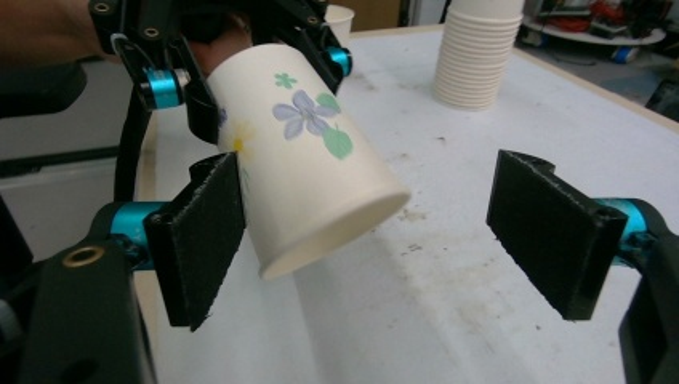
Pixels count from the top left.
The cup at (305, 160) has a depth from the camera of 122 millimetres.
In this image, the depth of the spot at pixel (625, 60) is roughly 2259 millimetres.
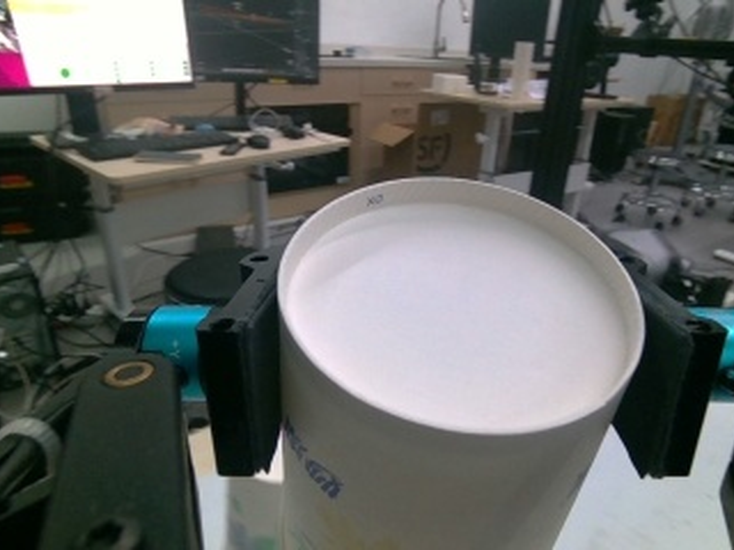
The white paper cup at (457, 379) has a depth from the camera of 73 millimetres.
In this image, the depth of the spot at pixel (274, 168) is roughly 2735 millimetres.
